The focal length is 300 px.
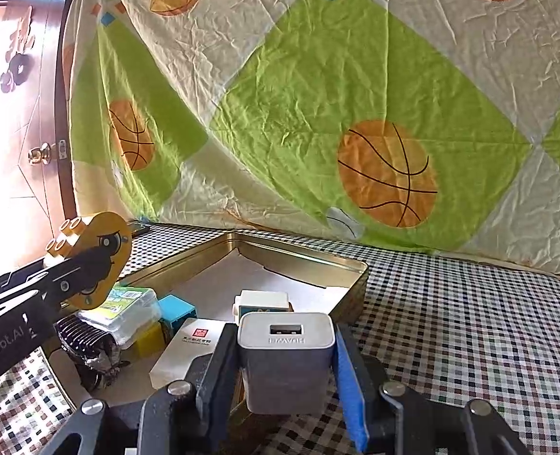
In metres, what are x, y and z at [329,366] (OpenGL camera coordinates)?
(0.019, -0.053, -0.104)

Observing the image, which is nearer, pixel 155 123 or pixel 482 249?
pixel 482 249

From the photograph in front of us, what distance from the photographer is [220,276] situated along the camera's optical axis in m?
0.361

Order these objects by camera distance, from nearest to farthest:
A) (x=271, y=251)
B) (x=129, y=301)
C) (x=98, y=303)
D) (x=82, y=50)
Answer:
1. (x=98, y=303)
2. (x=129, y=301)
3. (x=271, y=251)
4. (x=82, y=50)

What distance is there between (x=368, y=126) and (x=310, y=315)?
14.32 inches

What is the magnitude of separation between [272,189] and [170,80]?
11.90 inches

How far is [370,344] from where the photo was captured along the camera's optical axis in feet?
0.829

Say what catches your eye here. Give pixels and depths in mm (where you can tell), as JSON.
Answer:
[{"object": "blue cube", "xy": [177, 311], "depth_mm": 243}, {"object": "white USB charger", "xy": [287, 359], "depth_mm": 103}, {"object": "green-labelled clear box", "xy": [126, 306]}, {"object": "white flat box", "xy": [184, 350], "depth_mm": 201}]

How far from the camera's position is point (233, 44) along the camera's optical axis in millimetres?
435

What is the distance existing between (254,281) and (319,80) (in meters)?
0.307

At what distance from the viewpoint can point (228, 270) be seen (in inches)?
14.73

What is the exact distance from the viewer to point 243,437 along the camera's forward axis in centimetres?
13.7

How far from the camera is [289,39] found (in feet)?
1.322

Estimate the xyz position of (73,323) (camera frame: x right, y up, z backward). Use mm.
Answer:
(-170, -74, -191)

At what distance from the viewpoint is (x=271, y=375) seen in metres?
0.106

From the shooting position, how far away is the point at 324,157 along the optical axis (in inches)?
17.44

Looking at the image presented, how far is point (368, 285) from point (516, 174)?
0.289m

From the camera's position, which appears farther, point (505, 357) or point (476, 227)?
point (476, 227)
